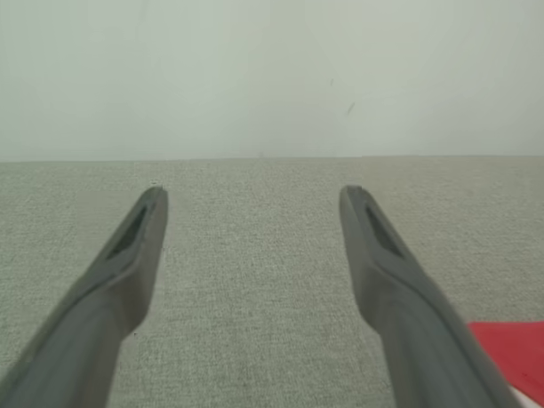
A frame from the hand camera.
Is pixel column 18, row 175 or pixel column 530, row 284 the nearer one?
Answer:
pixel column 530, row 284
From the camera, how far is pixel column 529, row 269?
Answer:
approx. 27.7 cm
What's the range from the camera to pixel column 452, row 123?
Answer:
approx. 59.5 cm
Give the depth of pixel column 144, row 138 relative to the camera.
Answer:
approx. 51.4 cm
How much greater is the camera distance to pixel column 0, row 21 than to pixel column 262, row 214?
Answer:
approx. 11.8 cm
